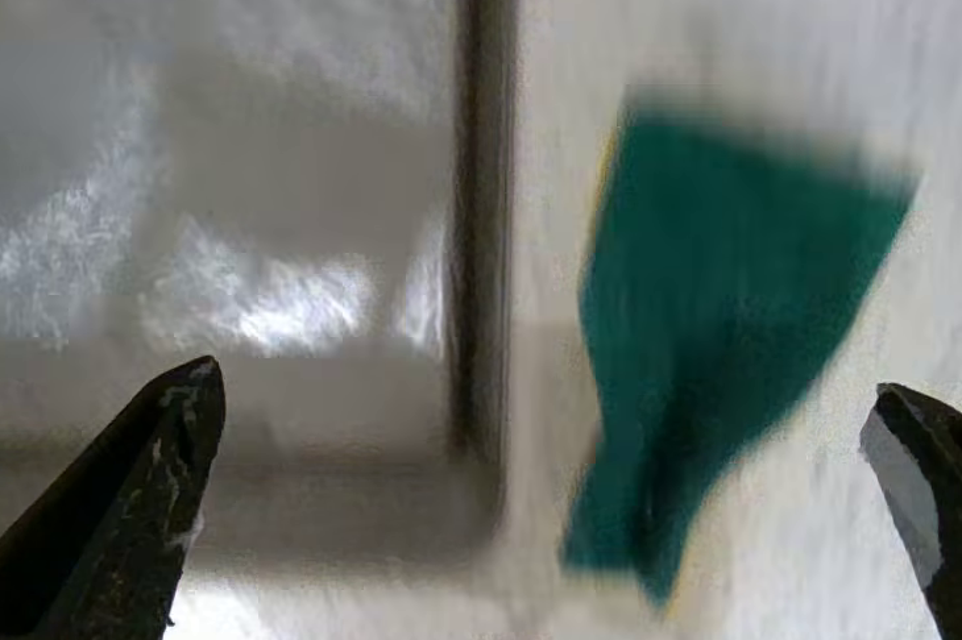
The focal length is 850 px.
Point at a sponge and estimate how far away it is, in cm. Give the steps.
Pixel: (721, 339)
Edge pixels: (635, 579), (773, 139)
Apparent size = sqrt((773 - 635)^2 + (579 - 139)^2) = 461 px
Physical size ≈ 10.5 cm
Distance = focal length * physical size / apparent size = 850 * 10.5 / 461 = 19.4 cm
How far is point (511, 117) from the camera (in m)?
0.196
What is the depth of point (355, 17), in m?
0.204
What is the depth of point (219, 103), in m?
0.206
